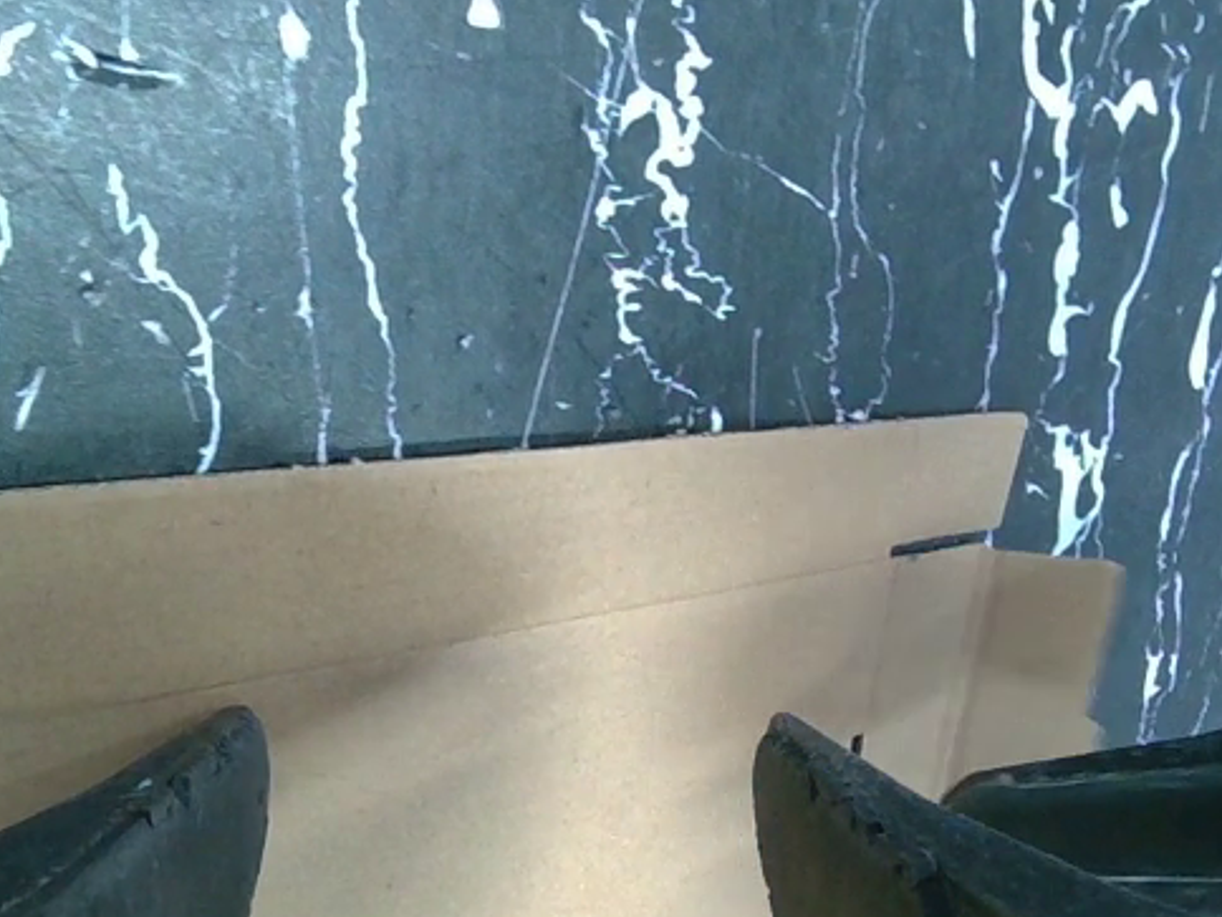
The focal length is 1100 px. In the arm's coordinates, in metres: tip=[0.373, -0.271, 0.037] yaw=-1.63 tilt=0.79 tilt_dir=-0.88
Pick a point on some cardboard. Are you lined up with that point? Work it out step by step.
Cardboard: at (513, 630)
Going straight down, the gripper lands at: (419, 676)
Gap right in the image: about 0.017 m
Gap up in the image: about 0.003 m
Image right, in the arm's axes = (cos(yaw), sin(yaw)) = (cos(-1.63), sin(-1.63)) = (-0.059, -0.998)
Image up, in the arm's axes = (-sin(yaw), cos(yaw)) = (0.998, -0.059)
Move = gap right * image right + gap up * image up = 0.017 * (-0.059, -0.998) + 0.003 * (0.998, -0.059) = (0.002, -0.017) m
New position = tip + move = (0.373, -0.271) + (0.002, -0.017) = (0.375, -0.288) m
Distance to move = sqrt(0.002^2 + (-0.017)^2) = 0.017 m
Lined up (within 0.02 m)? 0.017 < 0.02, so yes
